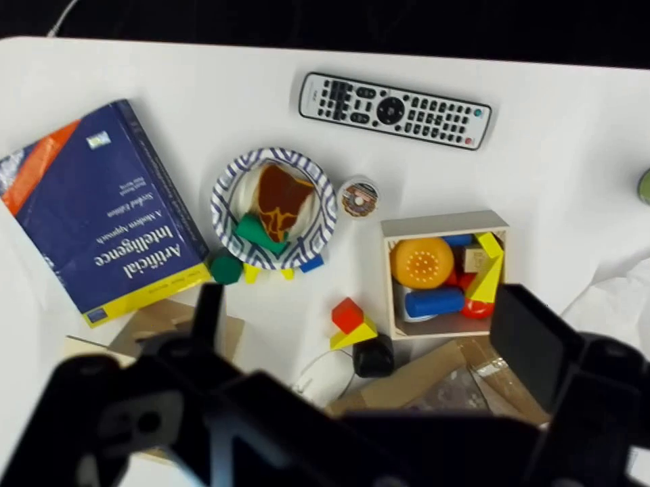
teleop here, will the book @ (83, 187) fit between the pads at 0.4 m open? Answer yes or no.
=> yes
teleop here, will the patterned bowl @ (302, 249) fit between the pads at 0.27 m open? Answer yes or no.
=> yes
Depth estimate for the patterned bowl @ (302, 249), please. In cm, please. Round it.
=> 60 cm
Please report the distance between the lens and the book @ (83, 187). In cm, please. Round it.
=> 59 cm
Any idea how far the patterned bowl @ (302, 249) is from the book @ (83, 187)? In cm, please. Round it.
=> 27 cm
